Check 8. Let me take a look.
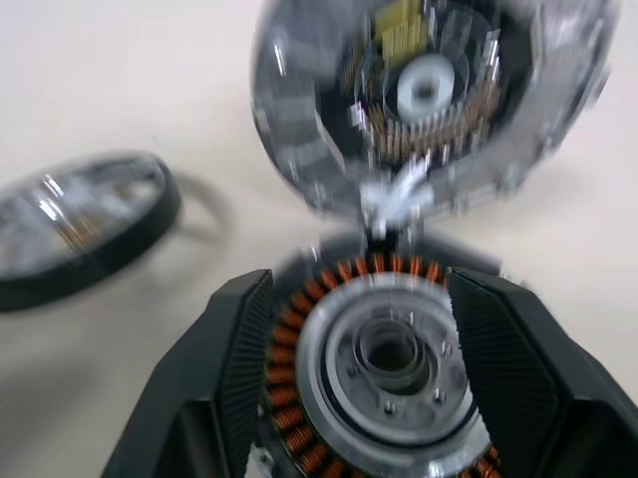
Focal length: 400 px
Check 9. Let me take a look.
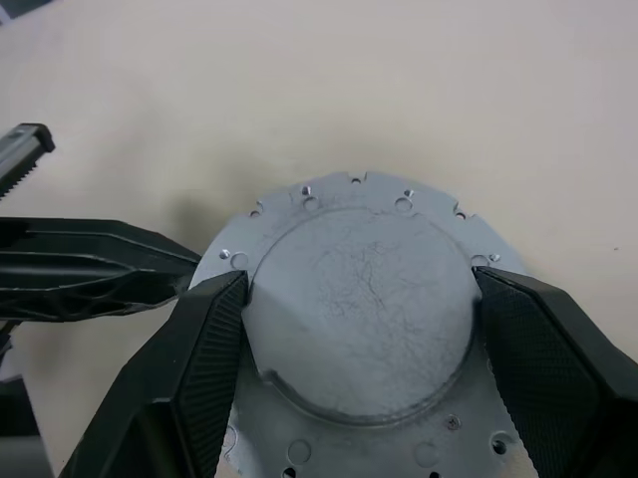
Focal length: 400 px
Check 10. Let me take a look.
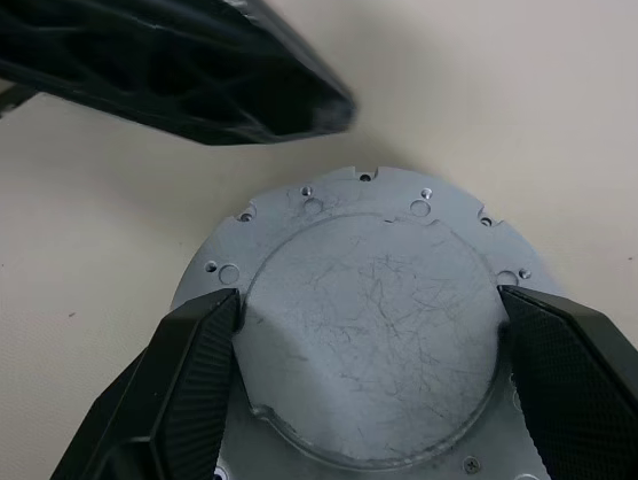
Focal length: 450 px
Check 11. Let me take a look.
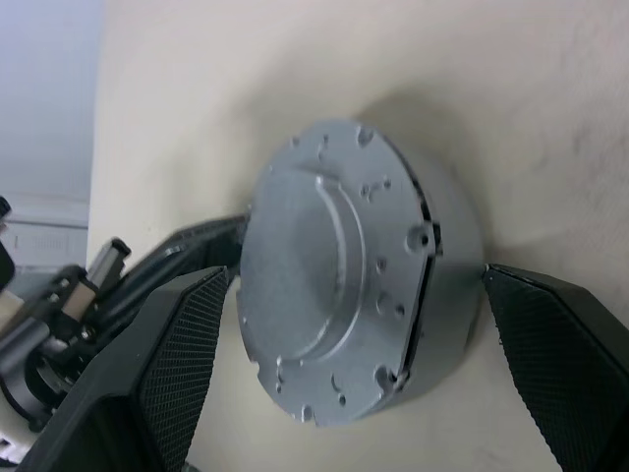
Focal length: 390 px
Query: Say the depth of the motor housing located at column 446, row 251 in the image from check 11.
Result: Maybe 8.9 centimetres.
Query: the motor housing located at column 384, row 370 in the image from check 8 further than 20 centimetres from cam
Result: No.
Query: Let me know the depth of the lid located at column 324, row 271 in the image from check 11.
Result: Its depth is about 10.0 centimetres.
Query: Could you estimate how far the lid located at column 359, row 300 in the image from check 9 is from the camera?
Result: About 9.2 centimetres.
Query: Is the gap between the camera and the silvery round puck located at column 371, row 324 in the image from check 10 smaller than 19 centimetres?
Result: Yes.
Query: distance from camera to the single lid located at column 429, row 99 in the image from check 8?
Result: Around 10.9 centimetres.
